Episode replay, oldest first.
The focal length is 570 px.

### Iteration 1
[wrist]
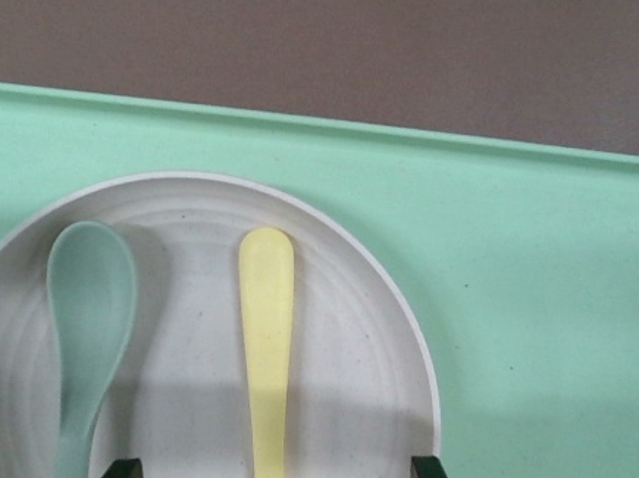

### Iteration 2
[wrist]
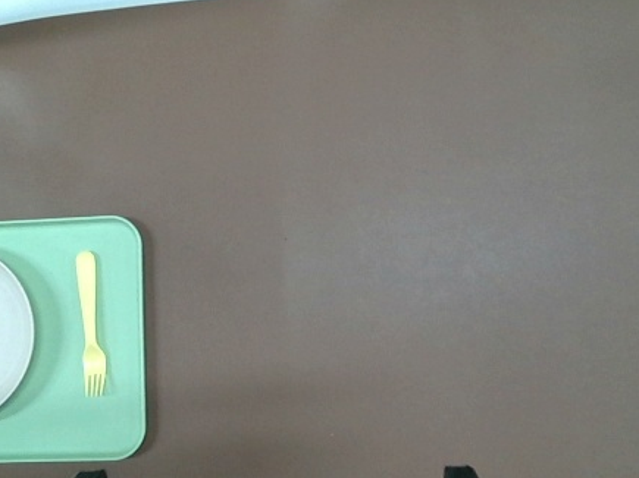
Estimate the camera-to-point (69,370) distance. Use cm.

61 centimeters.

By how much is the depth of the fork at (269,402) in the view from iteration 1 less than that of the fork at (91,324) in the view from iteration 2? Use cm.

39 centimeters.

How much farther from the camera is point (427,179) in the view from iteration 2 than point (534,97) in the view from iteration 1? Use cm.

38 centimeters.

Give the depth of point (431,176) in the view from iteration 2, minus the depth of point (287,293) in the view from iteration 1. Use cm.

39 centimeters.

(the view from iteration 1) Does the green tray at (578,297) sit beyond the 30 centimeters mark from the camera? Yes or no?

No.

